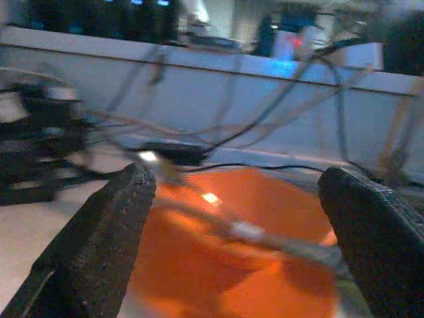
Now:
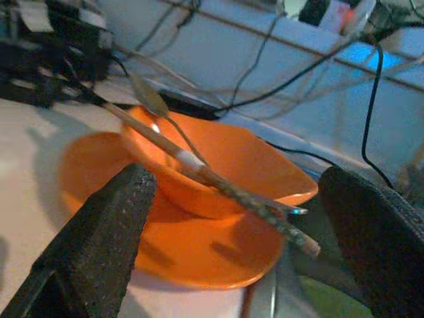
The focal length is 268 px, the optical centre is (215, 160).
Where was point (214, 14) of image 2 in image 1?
[181, 64]
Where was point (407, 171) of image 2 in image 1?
[381, 159]
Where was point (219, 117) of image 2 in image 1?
[207, 156]
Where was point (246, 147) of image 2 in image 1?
[258, 187]
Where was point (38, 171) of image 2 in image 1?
hidden
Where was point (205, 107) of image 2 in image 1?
[193, 150]
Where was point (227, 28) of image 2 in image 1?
[196, 74]
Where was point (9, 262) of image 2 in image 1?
out of view
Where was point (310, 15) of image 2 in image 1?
[264, 46]
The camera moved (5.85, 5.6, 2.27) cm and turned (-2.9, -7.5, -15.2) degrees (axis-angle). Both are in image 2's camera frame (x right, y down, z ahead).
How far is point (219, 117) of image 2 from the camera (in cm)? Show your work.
Match in image 1: (207, 156)
Lens distortion: small
Without the rotation = (207, 156) rotated by (2.9, 7.5, 15.2) degrees = (245, 145)
Parallax in y = 145 - 117 = 28 px
Pixels from centre = 145 - 160 = -15 px
Depth = (focal length * move down - pixels from centre * move ahead) / parallax = (268 * 5.6 - (-15) * 2.27) / 28 = (1500.8 - (-34.05)) / 28 = 1534.85 / 28 = 54.8 cm
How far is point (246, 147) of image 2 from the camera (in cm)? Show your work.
Match in image 1: (258, 187)
Lens distortion: small
Without the rotation = (258, 187) rotated by (2.9, 7.5, 15.2) degrees = (287, 189)
Parallax in y = 189 - 147 = 42 px
Pixels from centre = 189 - 160 = 29 px
Depth = (focal length * move down - pixels from centre * move ahead) / parallax = (268 * 5.6 - 29 * 2.27) / 42 = (1500.8 - 65.83) / 42 = 1434.97 / 42 = 34.2 cm
